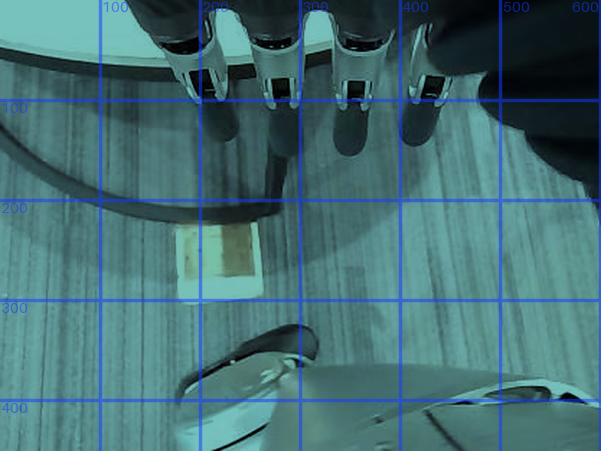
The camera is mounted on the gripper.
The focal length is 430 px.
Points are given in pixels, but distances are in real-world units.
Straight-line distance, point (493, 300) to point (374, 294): 174 millimetres.
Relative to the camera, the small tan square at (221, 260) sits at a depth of 592 millimetres.
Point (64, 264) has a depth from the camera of 579 millimetres.
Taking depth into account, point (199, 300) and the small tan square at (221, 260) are 60 millimetres apart.
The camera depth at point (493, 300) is 601 millimetres.
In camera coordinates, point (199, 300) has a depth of 578 millimetres.
